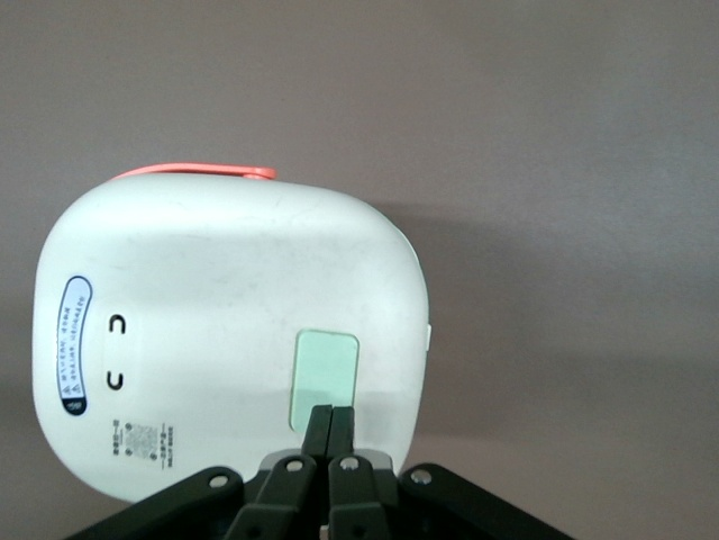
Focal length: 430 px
From this vantage point, how far off is the blue-edged oval label?
About 18.8 centimetres
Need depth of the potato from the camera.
Not in frame
